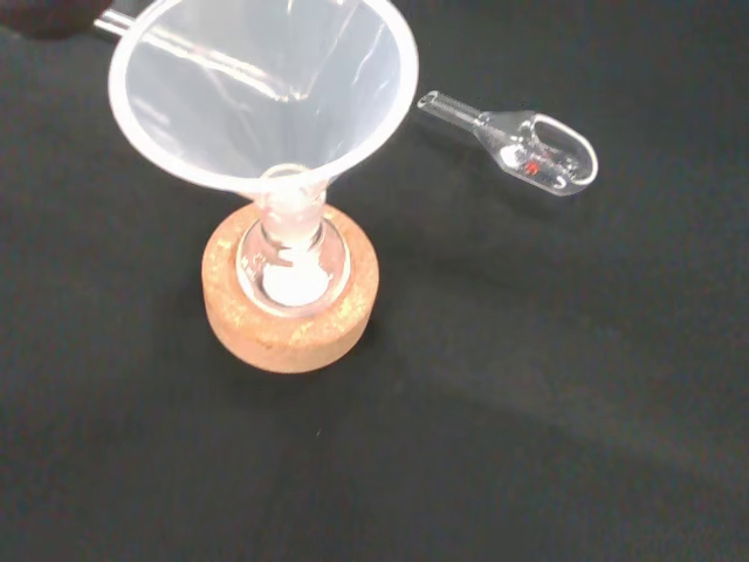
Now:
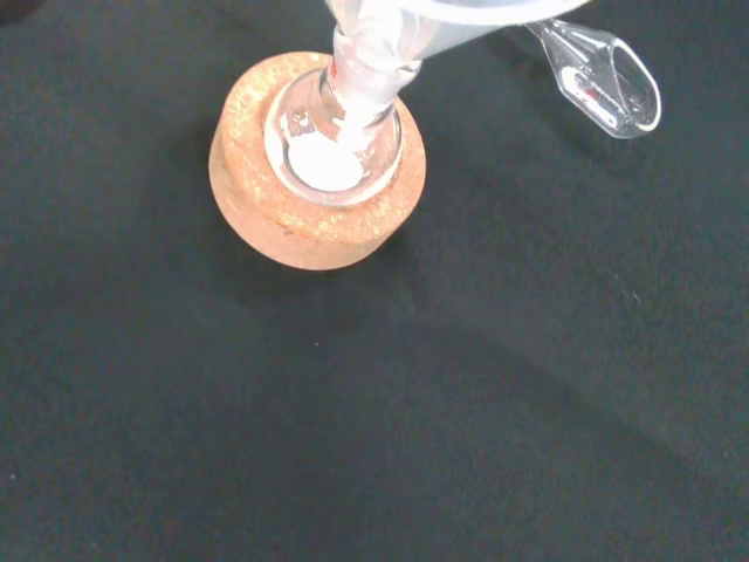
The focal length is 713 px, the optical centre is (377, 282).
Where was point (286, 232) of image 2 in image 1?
[267, 347]
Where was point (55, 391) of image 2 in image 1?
[107, 516]
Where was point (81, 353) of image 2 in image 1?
[123, 481]
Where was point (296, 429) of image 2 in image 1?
[310, 511]
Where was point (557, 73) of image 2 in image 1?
[496, 155]
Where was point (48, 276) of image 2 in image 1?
[90, 425]
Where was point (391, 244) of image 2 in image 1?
[370, 335]
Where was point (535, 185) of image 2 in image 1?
[493, 255]
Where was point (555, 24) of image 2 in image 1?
[478, 115]
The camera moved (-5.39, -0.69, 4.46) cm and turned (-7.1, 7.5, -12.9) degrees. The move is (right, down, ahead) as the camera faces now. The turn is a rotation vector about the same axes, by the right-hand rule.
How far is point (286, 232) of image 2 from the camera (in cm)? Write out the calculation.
Match in image 1: (267, 347)
Lens distortion: small
Corrected for the turn = (267, 347) rotated by (7.1, -7.5, 12.9) degrees = (168, 222)
Disparity in x = 168 − 286 = -118 px
Pixels from centre = 168 − 377 = -209 px
Depth = (focal length × move right − pixels from centre × move ahead) ÷ disparity = (713 × (-5.39) − (-209) × 4.46) ÷ (-118) = (-3843.07 − (-932.14)) ÷ (-118) = -2910.93 ÷ (-118) = 24.7 cm
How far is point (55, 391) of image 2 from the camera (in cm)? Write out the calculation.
Match in image 1: (107, 516)
Lens distortion: small
Corrected for the turn = (107, 516) rotated by (7.1, -7.5, 12.9) degrees = (-34, 356)
Disparity in x = -34 − 55 = -89 px
Pixels from centre = -34 − 377 = -411 px
Depth = (focal length × move right − pixels from centre × move ahead) ÷ disparity = (713 × (-5.39) − (-411) × 4.46) ÷ (-89) = (-3843.07 − (-1833.06)) ÷ (-89) = -2010.01 ÷ (-89) = 22.6 cm
